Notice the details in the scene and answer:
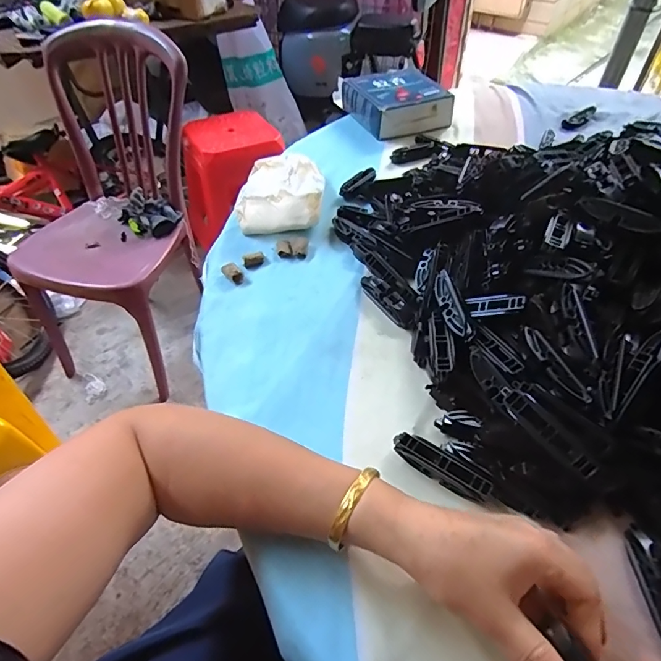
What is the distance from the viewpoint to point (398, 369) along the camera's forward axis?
1.356ft

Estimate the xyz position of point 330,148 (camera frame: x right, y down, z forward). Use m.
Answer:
(0.001, -0.297, 0.735)

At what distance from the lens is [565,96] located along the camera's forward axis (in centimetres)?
87.7

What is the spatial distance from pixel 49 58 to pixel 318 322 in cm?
131.1

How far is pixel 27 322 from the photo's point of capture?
159.8cm

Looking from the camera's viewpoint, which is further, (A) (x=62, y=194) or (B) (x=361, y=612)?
(A) (x=62, y=194)

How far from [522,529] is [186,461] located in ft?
0.68

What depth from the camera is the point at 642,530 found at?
0.31 meters

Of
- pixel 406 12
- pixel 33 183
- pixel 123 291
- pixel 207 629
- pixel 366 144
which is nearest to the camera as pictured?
pixel 207 629

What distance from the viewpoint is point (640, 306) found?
379 mm

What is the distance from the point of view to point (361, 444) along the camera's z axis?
36.3cm

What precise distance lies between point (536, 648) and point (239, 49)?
2.40m

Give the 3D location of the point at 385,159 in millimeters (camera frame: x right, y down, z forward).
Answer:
(85, -262, 689)

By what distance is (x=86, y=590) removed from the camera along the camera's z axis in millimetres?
250

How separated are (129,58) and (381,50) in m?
1.41

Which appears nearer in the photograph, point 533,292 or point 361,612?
point 361,612

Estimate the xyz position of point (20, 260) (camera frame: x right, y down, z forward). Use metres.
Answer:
(-0.833, -0.188, 1.208)

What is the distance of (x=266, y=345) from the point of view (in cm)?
43.6

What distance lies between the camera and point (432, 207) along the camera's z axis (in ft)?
1.59

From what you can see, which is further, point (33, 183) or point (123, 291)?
point (33, 183)

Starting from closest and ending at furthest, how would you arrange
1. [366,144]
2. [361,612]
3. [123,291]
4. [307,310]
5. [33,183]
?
[361,612] < [307,310] < [366,144] < [123,291] < [33,183]

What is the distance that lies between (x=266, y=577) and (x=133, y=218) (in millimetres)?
1193
